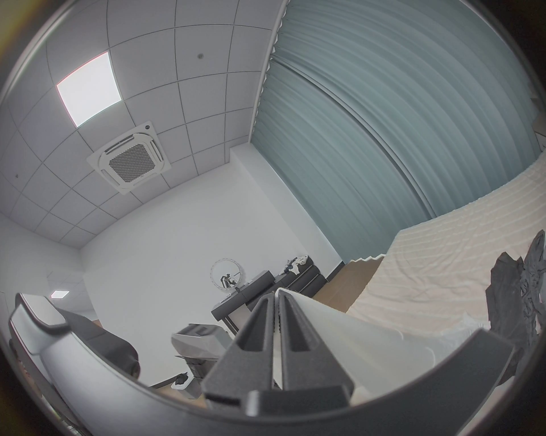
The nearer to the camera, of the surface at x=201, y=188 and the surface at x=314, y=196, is the surface at x=314, y=196.
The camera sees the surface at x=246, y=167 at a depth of 2.5 metres.
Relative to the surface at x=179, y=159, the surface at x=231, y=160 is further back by 0.8 metres.
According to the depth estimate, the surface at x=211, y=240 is 2.3 metres from the camera.
